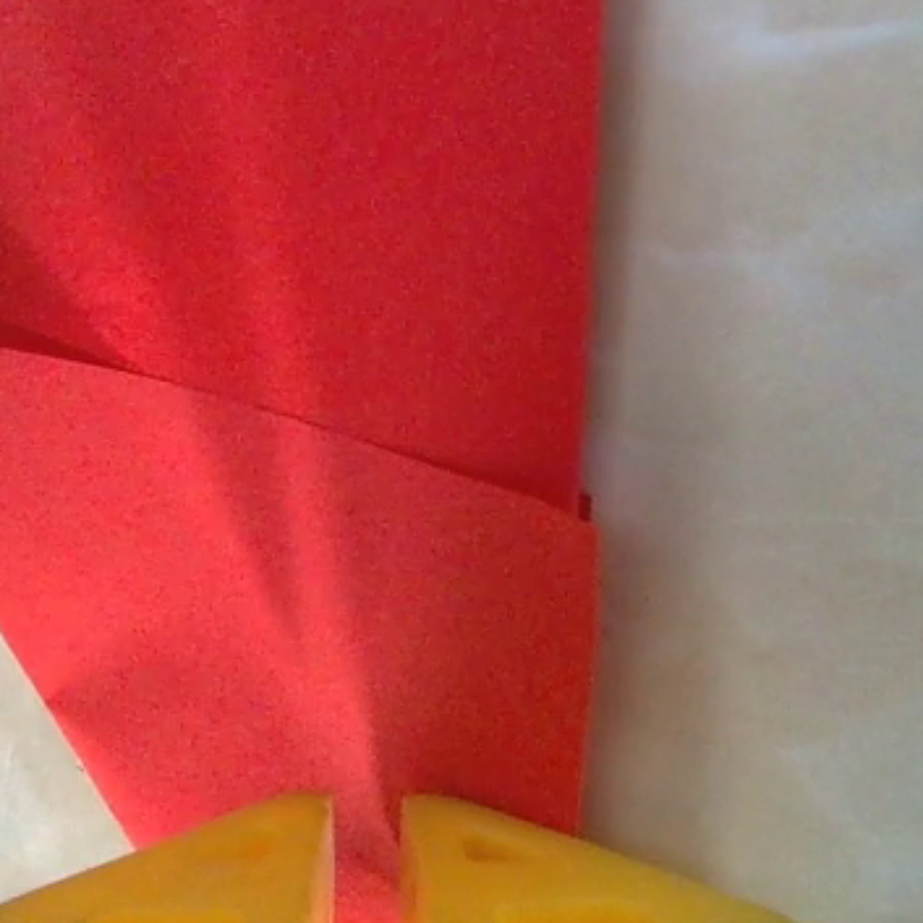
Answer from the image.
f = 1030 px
**Tell the distance of the fingers tips to the red paper @ x=197, y=281.**
2.1 inches

